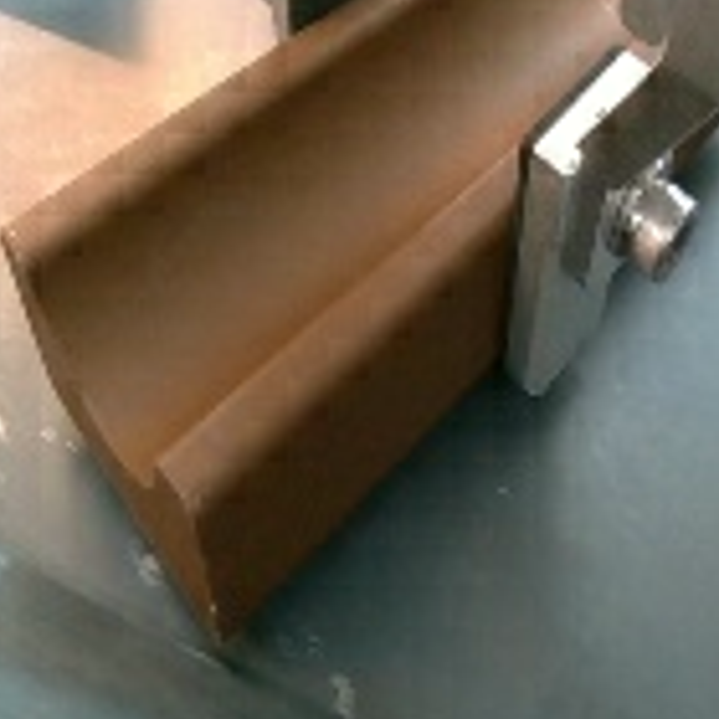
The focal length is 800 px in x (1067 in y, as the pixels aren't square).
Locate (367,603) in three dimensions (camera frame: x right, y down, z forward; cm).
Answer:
(0.1, 2.8, 12.4)

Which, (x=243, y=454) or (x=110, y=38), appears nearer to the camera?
(x=243, y=454)

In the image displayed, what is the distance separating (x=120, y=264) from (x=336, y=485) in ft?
0.129

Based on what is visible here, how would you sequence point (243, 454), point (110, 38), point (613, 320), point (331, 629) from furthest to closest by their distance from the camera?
1. point (110, 38)
2. point (613, 320)
3. point (331, 629)
4. point (243, 454)

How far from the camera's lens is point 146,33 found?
18.9 centimetres

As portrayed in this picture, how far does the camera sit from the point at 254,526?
0.107m

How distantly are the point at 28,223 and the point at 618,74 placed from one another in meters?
0.086

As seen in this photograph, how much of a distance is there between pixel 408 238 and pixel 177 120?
39 millimetres

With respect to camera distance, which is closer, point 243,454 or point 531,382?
point 243,454

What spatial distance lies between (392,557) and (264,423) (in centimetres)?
3.6

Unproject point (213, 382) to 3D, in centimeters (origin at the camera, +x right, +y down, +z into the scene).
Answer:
(-2.0, 0.2, 11.3)

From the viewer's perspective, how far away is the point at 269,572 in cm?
11.6

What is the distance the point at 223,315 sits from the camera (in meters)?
0.117

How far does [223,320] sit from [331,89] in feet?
0.129

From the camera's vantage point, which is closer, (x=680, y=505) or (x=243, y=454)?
(x=243, y=454)

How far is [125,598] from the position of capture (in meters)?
0.124

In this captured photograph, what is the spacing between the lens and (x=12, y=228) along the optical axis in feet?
0.377

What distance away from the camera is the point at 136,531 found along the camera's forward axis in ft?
0.421

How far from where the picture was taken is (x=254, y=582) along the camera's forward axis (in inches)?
4.51

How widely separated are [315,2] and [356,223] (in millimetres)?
39

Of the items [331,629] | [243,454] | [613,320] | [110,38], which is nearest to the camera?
[243,454]

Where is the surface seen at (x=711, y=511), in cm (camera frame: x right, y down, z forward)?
(6.0, 1.9, 13.3)

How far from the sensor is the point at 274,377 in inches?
4.10
